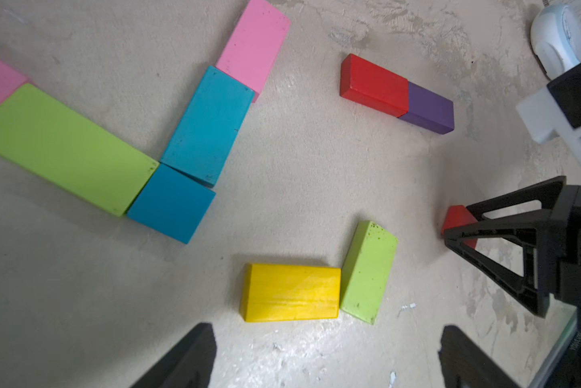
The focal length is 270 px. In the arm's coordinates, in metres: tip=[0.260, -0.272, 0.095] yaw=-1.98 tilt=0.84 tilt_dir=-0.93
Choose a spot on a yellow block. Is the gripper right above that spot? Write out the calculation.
Yellow block: at (288, 292)
Spot straight below the gripper: (274, 308)
Gap right in the image: about 0.008 m
Gap up in the image: about 0.008 m
Image right, in the arm's axes = (cos(yaw), sin(yaw)) = (cos(-1.98), sin(-1.98)) = (-0.398, -0.917)
Image up, in the arm's axes = (-sin(yaw), cos(yaw)) = (0.917, -0.398)
Move = gap right * image right + gap up * image up = 0.008 * (-0.398, -0.917) + 0.008 * (0.917, -0.398) = (0.004, -0.011) m
Target = tip + move = (0.260, -0.272) + (0.004, -0.011) = (0.264, -0.283) m
Length of the move = sqrt(0.004^2 + (-0.011)^2) = 0.012 m
Lined up (within 0.02 m)? 0.012 < 0.02, so yes
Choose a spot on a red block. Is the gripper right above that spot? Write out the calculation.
Red block: at (371, 86)
Spot straight below the gripper: (274, 308)
Gap right in the image: about 0.069 m
Gap up in the image: about 0.147 m
Image right, in the arm's axes = (cos(yaw), sin(yaw)) = (cos(-1.98), sin(-1.98)) = (-0.398, -0.917)
Image up, in the arm's axes = (-sin(yaw), cos(yaw)) = (0.917, -0.398)
Move = gap right * image right + gap up * image up = 0.069 * (-0.398, -0.917) + 0.147 * (0.917, -0.398) = (0.107, -0.122) m
Target = tip + move = (0.260, -0.272) + (0.107, -0.122) = (0.367, -0.394) m
Length of the move = sqrt(0.107^2 + (-0.122)^2) = 0.162 m
Lined up (within 0.02 m)? 0.162 >= 0.02, so no
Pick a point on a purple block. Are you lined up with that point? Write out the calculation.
Purple block: at (430, 113)
Spot straight below the gripper: (274, 308)
Gap right in the image: about 0.135 m
Gap up in the image: about 0.142 m
Image right, in the arm's axes = (cos(yaw), sin(yaw)) = (cos(-1.98), sin(-1.98)) = (-0.398, -0.917)
Image up, in the arm's axes = (-sin(yaw), cos(yaw)) = (0.917, -0.398)
Move = gap right * image right + gap up * image up = 0.135 * (-0.398, -0.917) + 0.142 * (0.917, -0.398) = (0.076, -0.180) m
Target = tip + move = (0.260, -0.272) + (0.076, -0.180) = (0.336, -0.452) m
Length of the move = sqrt(0.076^2 + (-0.180)^2) = 0.195 m
Lined up (within 0.02 m)? 0.195 >= 0.02, so no
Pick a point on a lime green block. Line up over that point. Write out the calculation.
Lime green block: at (33, 129)
Spot straight below the gripper: (274, 308)
Gap right in the image: about -0.108 m
Gap up in the image: about 0.076 m
Image right, in the arm's axes = (cos(yaw), sin(yaw)) = (cos(-1.98), sin(-1.98)) = (-0.398, -0.917)
Image up, in the arm's axes = (-sin(yaw), cos(yaw)) = (0.917, -0.398)
Move = gap right * image right + gap up * image up = -0.108 * (-0.398, -0.917) + 0.076 * (0.917, -0.398) = (0.113, 0.069) m
Target = tip + move = (0.260, -0.272) + (0.113, 0.069) = (0.373, -0.203) m
Length of the move = sqrt(0.113^2 + 0.069^2) = 0.132 m
Already lined up (within 0.02 m)? 0.132 >= 0.02, so no
